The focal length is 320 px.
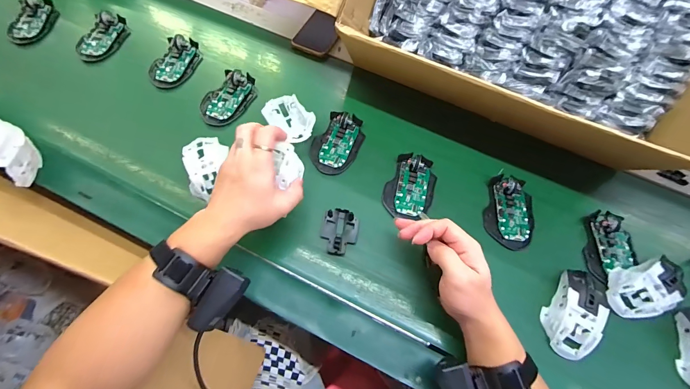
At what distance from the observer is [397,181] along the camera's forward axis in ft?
1.662

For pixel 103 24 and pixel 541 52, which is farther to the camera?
pixel 103 24

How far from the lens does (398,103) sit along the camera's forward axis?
60.3cm

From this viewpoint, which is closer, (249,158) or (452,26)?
(249,158)

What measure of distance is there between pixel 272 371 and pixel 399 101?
52.2cm

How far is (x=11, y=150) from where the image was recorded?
1.460 feet

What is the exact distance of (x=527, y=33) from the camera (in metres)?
0.520

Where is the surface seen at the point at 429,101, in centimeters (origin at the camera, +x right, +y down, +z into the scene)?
(15.5, -17.0, 59.0)

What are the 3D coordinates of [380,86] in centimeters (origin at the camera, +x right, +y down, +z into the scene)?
(6.5, -19.9, 59.6)

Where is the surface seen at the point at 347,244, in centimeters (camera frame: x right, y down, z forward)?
(0.3, 7.1, 46.2)

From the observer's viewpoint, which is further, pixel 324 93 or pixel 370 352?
pixel 324 93

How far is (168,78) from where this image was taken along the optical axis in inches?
22.45

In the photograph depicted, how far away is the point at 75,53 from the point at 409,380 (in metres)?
0.778

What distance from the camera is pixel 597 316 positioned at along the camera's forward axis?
0.404 metres

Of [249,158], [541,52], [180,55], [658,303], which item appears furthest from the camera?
[180,55]

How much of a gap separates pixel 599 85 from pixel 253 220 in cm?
55.0

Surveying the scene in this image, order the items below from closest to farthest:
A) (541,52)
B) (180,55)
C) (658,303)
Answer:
(658,303), (541,52), (180,55)

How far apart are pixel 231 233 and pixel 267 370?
304 millimetres

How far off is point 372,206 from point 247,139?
20.5 centimetres

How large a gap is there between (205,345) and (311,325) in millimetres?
139

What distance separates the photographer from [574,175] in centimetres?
57.8

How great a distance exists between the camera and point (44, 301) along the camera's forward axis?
673 millimetres

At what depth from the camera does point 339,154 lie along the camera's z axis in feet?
1.704
